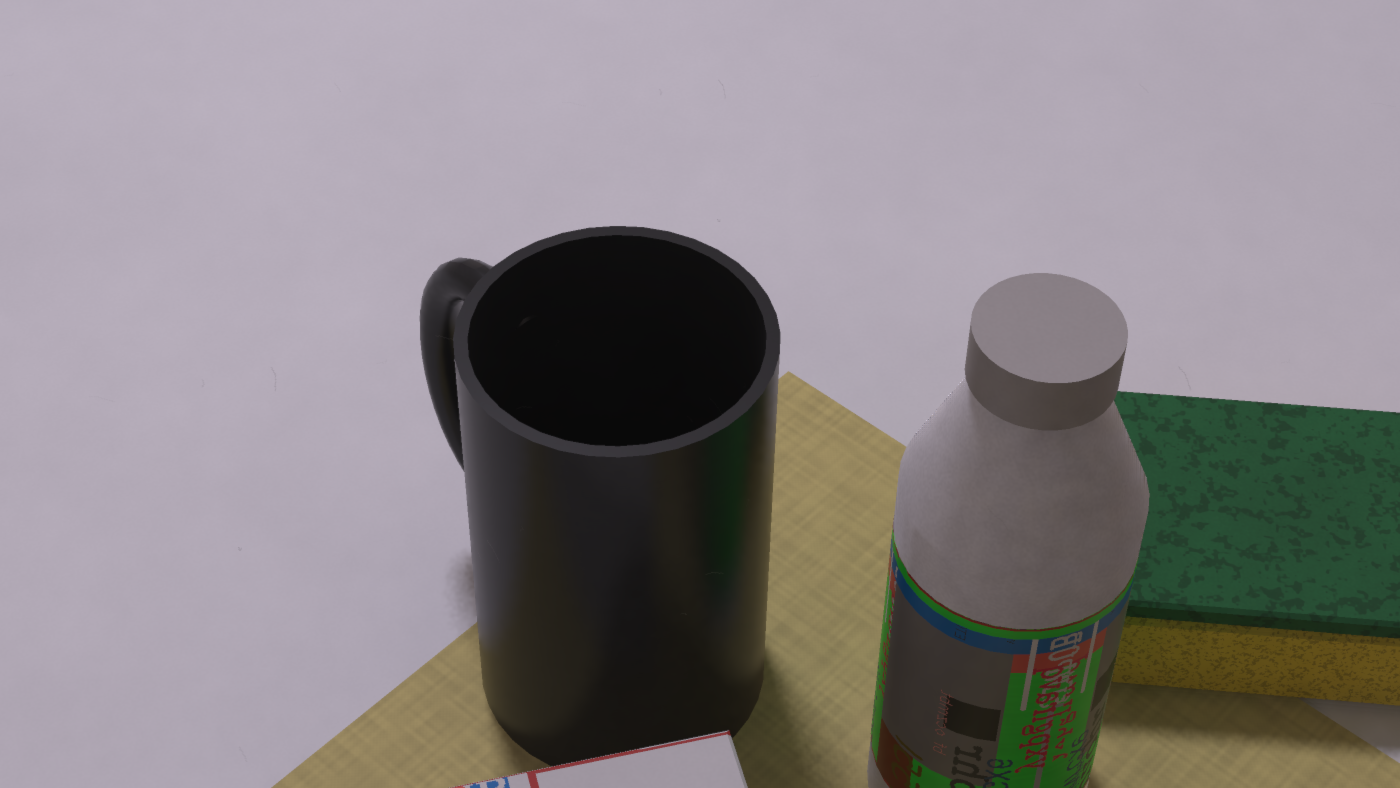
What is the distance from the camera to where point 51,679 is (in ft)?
1.940

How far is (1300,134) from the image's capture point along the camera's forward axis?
739 millimetres

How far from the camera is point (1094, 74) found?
757 mm

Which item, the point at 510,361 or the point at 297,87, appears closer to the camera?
the point at 510,361

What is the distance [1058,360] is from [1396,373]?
0.243 metres

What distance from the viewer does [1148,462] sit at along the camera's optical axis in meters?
0.601

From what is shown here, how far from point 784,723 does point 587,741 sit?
51 mm

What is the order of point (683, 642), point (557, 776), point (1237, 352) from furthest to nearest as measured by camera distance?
point (1237, 352), point (683, 642), point (557, 776)

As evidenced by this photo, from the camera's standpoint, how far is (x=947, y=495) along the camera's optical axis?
0.483 meters

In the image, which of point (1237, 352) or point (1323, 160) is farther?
point (1323, 160)

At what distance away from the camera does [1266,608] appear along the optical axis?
569 mm

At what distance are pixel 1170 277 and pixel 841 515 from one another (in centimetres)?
13.3

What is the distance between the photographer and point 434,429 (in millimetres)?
650

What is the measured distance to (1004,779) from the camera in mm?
530

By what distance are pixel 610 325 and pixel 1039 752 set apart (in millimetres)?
136

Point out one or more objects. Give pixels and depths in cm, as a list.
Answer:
- bottle (1012, 552): 47.9 cm

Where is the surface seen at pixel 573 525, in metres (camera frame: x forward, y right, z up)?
(0.508, -0.026, -0.027)

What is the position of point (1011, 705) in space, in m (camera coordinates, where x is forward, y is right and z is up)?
(0.510, 0.065, -0.065)
